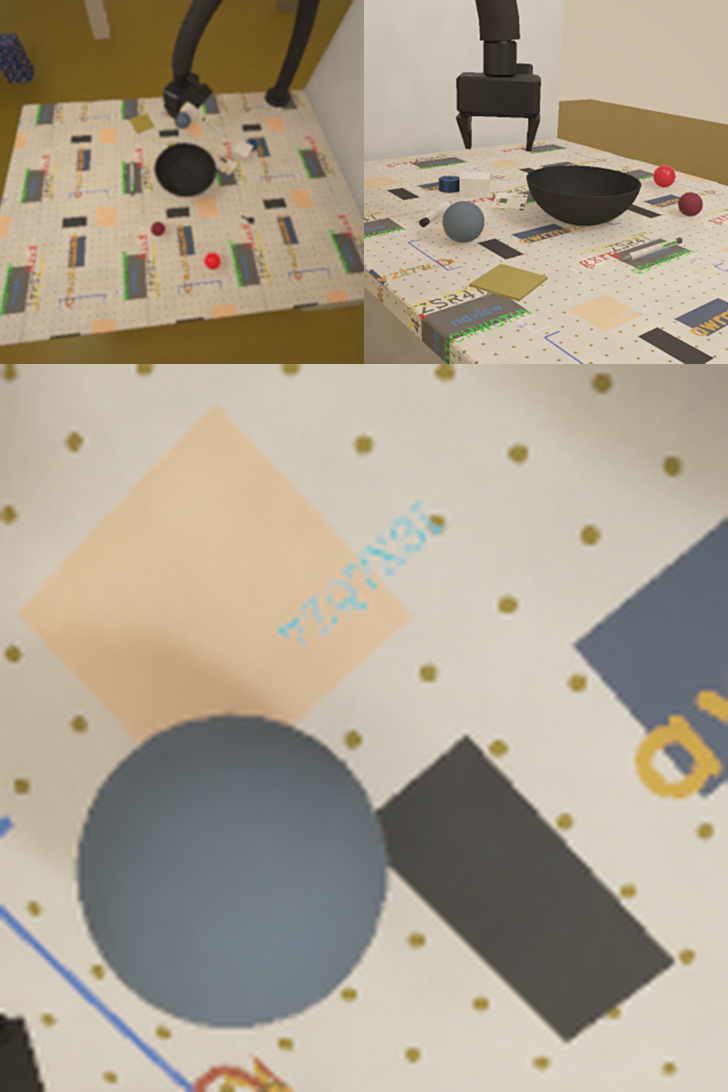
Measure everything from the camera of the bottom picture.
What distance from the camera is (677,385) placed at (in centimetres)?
19.2

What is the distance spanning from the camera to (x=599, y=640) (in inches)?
8.17

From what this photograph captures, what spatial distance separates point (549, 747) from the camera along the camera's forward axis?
215mm

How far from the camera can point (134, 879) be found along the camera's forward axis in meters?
0.17

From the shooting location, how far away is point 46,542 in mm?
216

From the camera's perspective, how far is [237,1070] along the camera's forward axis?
245 millimetres

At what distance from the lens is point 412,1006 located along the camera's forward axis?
234 millimetres

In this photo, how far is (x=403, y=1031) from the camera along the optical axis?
23.6 centimetres
